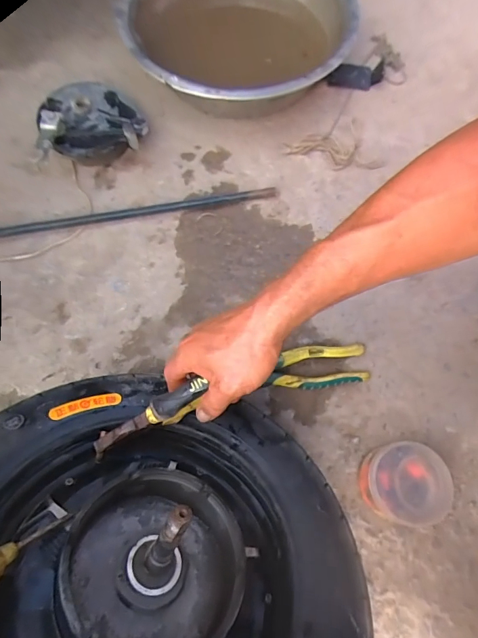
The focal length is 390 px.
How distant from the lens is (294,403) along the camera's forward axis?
1.634 ft

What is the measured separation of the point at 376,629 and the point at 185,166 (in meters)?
0.674

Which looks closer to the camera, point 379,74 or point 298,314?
point 298,314

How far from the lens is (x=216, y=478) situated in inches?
16.47

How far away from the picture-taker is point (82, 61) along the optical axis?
719 millimetres

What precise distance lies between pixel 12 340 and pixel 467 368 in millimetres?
616

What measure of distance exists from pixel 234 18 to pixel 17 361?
82.5 centimetres

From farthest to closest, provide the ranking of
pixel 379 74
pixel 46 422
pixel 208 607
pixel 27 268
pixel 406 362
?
pixel 379 74
pixel 27 268
pixel 406 362
pixel 46 422
pixel 208 607

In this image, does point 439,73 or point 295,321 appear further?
point 439,73

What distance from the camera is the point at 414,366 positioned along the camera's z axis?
517mm

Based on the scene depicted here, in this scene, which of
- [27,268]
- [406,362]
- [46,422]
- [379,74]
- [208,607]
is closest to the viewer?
[208,607]

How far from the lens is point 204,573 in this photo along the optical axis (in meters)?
0.333

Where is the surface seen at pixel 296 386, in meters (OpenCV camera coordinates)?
(0.074, 0.086, 0.494)

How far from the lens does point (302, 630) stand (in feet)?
0.933

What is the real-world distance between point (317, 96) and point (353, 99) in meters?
0.066

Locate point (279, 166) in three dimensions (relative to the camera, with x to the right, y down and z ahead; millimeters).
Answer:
(68, -254, 644)

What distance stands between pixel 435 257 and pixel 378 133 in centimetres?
48.8

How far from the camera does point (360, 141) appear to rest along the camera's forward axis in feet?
2.140

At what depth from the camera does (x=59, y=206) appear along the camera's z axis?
1.995ft

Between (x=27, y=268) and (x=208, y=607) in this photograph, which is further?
(x=27, y=268)

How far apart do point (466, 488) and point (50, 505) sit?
45.6 cm

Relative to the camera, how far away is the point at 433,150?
0.887 ft

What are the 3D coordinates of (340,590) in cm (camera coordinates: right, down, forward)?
(8.1, 21.7, 31.0)
